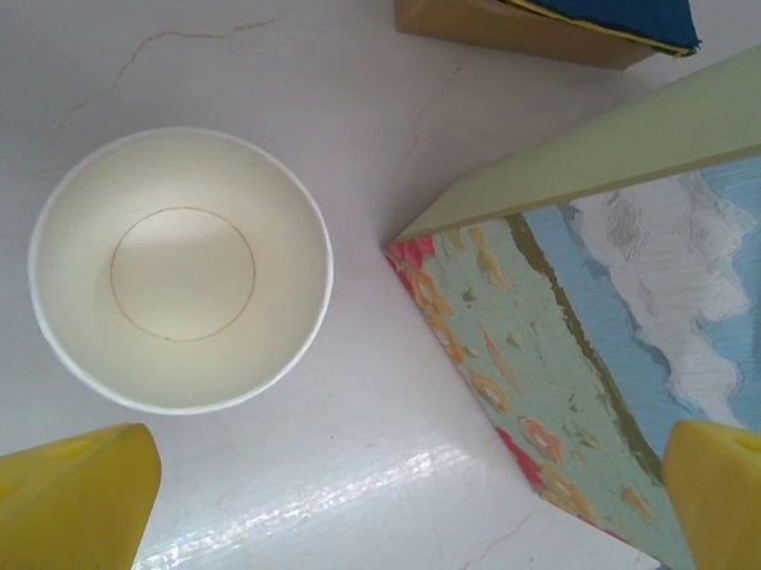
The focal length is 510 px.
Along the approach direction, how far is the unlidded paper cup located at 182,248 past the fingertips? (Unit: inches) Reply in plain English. The approach depth from the fingertips to the unlidded paper cup located at 182,248 is about 5.6 inches.
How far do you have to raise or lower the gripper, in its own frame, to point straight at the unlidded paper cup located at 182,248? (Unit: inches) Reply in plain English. For the arm to point straight at the unlidded paper cup located at 182,248, its up/down shift in the gripper's own frame is 0.9 inches down.
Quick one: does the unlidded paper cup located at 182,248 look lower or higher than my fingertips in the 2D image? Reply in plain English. The unlidded paper cup located at 182,248 is higher in the 2D image.
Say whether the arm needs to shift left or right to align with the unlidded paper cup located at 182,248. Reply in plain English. Horizontally, the unlidded paper cup located at 182,248 is offset from the gripper to the left.
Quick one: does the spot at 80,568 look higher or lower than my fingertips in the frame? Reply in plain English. In the frame, the spot at 80,568 appears lower than the fingertips.
